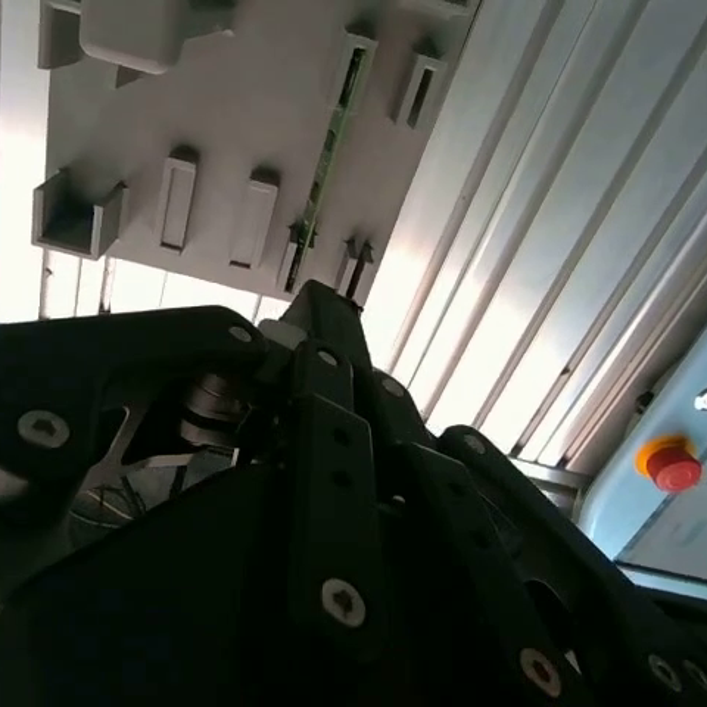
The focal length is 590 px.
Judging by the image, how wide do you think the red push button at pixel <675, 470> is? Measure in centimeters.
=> About 2.7 centimeters.
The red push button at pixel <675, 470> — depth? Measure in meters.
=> About 0.367 meters.
